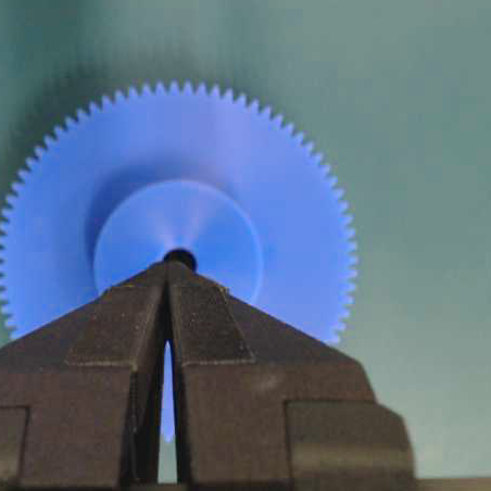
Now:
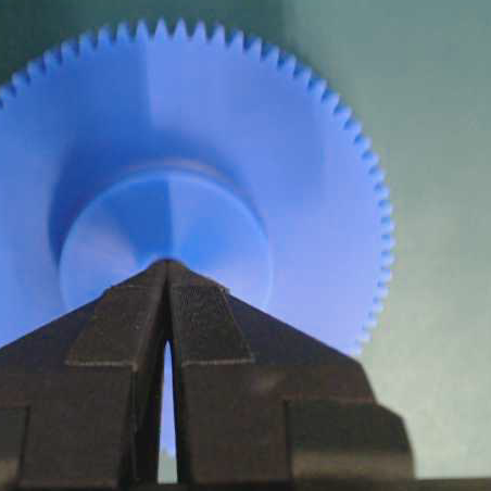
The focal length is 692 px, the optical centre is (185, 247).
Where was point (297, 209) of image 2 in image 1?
[277, 217]
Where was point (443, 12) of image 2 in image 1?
[374, 82]
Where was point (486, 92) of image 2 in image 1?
[412, 139]
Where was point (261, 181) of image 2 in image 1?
[249, 196]
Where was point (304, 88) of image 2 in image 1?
[278, 126]
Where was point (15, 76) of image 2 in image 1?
[67, 118]
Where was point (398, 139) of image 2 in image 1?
[351, 174]
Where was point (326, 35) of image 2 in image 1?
[292, 98]
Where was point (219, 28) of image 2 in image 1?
[215, 86]
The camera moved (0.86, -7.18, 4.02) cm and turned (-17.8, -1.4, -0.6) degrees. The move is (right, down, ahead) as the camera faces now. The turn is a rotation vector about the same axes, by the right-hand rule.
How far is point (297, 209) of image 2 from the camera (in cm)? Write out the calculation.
In image 1: (277, 217)
Lens distortion: small
Corrected for the turn = (277, 217) rotated by (17.8, 1.4, 0.6) degrees = (302, -8)
Parallax in y = -8 − 209 = -217 px
Pixels from centre = -8 − 247 = -255 px
Depth = (focal length × move down − pixels from centre × move ahead) ÷ parallax = (692 × (-7.18) − (-255) × 4.02) ÷ (-217) = (-4968.56 − (-1025.1)) ÷ (-217) = -3943.46 ÷ (-217) = 18.2 cm
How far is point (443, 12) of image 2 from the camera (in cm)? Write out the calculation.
In image 1: (374, 82)
Lens distortion: small
Corrected for the turn = (374, 82) rotated by (17.8, 1.4, 0.6) degrees = (423, -172)
Parallax in y = -172 − 12 = -184 px
Pixels from centre = -172 − 247 = -419 px
Depth = (focal length × move down − pixels from centre × move ahead) ÷ parallax = (692 × (-7.18) − (-419) × 4.02) ÷ (-184) = (-4968.56 − (-1684.38)) ÷ (-184) = -3284.18 ÷ (-184) = 17.8 cm
